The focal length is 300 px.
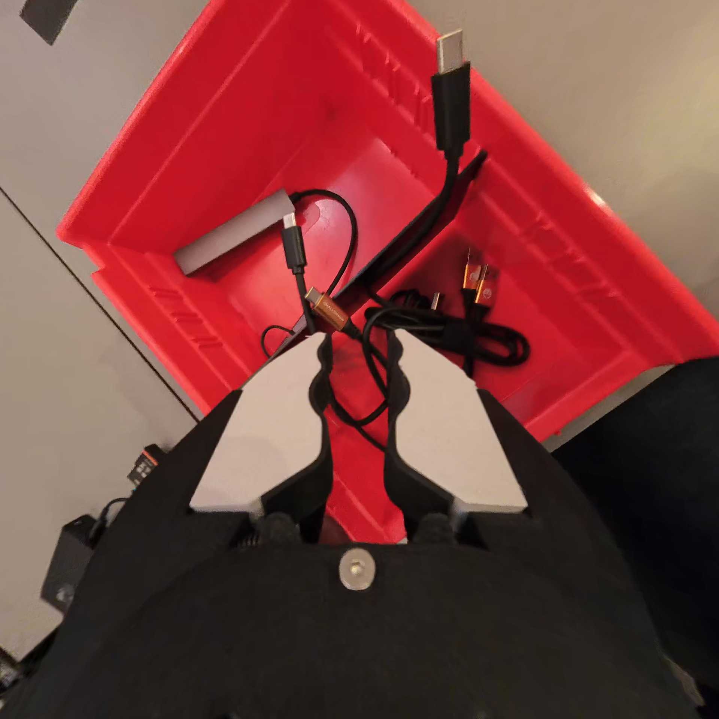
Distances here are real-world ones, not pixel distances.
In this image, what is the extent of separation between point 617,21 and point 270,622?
0.36 m

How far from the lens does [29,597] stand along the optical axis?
38.1cm

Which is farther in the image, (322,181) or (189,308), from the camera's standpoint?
(322,181)

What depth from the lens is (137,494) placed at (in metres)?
0.06

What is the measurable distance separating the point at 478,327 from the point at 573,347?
0.238 feet

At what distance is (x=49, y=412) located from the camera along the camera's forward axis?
13.49 inches

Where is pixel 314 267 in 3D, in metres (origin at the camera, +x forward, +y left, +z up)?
(0.255, 0.038, 0.077)

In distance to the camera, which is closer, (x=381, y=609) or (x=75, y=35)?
(x=381, y=609)

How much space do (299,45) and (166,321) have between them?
192mm

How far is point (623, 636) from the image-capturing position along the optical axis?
0.148ft

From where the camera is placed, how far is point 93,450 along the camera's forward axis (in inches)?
13.26

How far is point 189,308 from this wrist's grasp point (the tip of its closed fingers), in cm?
15.4

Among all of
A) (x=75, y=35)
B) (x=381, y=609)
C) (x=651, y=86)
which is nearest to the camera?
(x=381, y=609)

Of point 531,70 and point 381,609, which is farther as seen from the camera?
point 531,70

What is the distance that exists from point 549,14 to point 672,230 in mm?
172

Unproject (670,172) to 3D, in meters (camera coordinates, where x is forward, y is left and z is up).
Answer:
(0.204, -0.210, 0.126)

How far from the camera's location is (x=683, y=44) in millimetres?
196

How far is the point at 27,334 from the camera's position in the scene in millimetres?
336

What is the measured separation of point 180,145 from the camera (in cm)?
18.8

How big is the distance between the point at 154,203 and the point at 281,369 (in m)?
0.19

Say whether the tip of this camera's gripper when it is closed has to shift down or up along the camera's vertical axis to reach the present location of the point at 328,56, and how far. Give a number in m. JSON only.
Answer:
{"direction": "up", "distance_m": 0.191}

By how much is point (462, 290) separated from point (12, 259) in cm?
47.0

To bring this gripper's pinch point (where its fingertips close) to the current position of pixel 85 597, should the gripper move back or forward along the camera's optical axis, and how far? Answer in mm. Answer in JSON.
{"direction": "back", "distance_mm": 94}

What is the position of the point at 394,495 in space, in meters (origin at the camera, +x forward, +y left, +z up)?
(0.075, -0.009, -0.034)

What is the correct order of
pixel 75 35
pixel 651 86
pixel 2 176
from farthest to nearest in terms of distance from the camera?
1. pixel 2 176
2. pixel 75 35
3. pixel 651 86

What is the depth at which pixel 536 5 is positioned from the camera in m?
0.21

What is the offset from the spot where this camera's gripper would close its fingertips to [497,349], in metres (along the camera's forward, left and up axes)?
(0.089, -0.106, -0.003)
